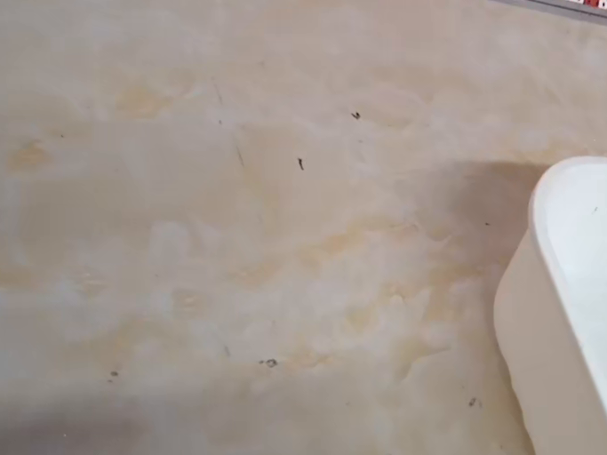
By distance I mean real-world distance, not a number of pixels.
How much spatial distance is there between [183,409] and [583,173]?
0.578ft

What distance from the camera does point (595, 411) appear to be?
17.2cm

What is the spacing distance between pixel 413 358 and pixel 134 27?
0.214 meters

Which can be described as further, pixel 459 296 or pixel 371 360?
pixel 459 296

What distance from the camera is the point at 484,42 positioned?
412 mm

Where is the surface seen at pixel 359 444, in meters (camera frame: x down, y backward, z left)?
(0.074, -0.221, -0.021)

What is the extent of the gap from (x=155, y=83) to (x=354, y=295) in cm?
13.9

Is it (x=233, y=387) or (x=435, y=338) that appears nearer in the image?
(x=233, y=387)

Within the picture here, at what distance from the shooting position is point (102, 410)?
0.721ft

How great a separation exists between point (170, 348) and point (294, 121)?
130 mm

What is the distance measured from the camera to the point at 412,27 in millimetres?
404

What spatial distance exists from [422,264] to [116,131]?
0.465 feet

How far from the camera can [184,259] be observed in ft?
0.857

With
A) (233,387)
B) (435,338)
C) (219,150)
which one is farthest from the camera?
(219,150)

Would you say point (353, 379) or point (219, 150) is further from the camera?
point (219, 150)

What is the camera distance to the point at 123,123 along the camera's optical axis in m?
0.302

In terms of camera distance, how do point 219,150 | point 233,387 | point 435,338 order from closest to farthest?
point 233,387
point 435,338
point 219,150

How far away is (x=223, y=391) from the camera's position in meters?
0.228

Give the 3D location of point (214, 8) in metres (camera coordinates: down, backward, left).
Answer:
(-0.113, -0.369, 0.043)

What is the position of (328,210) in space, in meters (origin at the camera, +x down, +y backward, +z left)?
(-0.007, -0.288, -0.014)

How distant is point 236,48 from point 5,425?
0.671 feet

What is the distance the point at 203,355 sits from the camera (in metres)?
0.236

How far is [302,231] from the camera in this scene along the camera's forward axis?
278mm
